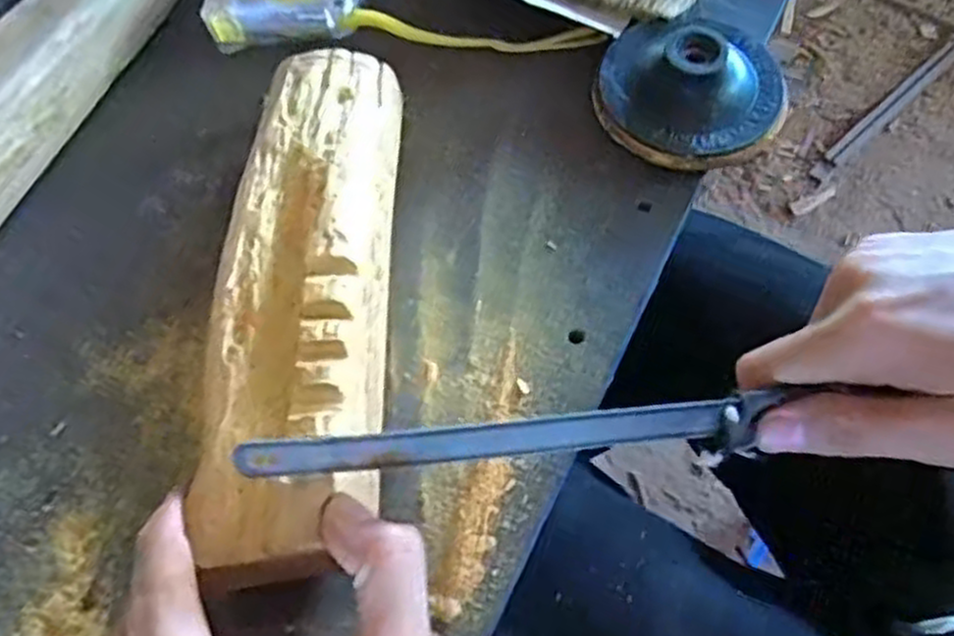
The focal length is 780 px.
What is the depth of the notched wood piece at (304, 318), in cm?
29.9
